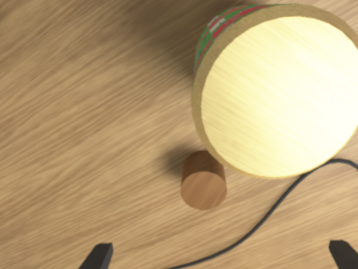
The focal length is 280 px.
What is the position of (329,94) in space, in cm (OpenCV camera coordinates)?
(5.9, -1.6, 10.6)

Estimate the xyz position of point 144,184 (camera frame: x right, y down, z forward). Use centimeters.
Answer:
(-3.1, 4.6, 26.1)

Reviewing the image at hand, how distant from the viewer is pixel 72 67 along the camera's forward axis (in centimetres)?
22.2

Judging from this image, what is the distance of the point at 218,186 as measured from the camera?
21.5 cm

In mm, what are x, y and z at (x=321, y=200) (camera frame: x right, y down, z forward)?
(138, 64, 256)

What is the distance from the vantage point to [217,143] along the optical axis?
11.8 centimetres

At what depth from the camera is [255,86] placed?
107 mm

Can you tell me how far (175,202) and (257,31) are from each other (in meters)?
0.200

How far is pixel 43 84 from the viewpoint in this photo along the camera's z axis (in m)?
0.229

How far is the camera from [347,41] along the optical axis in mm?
98

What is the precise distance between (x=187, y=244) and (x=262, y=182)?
0.349 ft

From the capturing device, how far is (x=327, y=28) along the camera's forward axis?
9.6cm

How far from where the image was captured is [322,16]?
0.097 meters

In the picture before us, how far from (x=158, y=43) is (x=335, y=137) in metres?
0.143

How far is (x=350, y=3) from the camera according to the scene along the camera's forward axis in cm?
18.8
